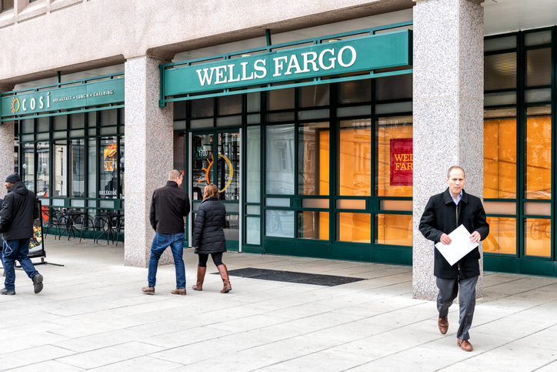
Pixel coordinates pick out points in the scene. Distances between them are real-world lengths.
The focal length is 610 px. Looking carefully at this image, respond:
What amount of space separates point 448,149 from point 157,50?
616cm

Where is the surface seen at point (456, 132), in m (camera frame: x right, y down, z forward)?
(2.28, -0.69, 7.84)

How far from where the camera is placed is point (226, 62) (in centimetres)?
1063

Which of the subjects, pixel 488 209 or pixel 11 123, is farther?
pixel 11 123

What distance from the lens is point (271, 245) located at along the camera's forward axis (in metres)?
13.4

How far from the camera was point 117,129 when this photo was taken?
16703 mm

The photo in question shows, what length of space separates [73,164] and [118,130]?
7.79 feet

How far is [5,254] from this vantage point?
29.1 feet

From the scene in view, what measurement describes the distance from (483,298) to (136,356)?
15.8 feet

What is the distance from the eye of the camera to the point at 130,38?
38.9 ft

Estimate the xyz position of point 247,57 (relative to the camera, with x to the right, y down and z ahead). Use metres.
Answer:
(-0.52, -2.16, 10.31)

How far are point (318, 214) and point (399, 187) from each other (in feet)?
6.27

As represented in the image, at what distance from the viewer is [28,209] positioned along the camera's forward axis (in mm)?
9008

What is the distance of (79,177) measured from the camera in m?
17.9

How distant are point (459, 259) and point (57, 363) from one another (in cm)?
374

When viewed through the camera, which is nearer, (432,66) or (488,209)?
(432,66)

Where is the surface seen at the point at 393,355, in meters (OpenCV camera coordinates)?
(1.04, 1.52, 5.52)

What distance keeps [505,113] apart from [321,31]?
344cm

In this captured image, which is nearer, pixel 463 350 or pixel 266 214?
pixel 463 350

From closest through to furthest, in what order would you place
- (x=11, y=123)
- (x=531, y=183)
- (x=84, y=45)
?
(x=531, y=183)
(x=84, y=45)
(x=11, y=123)

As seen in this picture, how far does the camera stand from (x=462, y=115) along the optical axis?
795cm

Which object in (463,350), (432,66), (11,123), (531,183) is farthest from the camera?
(11,123)

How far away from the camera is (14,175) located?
9242 millimetres
